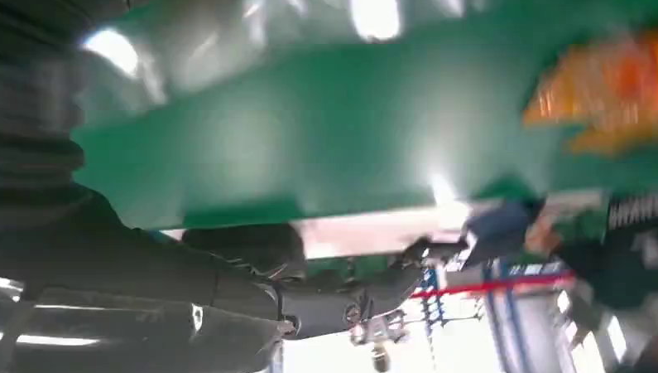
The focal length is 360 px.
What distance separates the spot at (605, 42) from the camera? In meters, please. 0.30 m
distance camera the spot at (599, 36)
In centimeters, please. 30 cm
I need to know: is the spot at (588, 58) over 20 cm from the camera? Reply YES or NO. YES
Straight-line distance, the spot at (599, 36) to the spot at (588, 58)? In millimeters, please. 26 mm
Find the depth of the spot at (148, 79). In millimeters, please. 277 mm
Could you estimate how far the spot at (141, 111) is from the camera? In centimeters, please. 31 cm
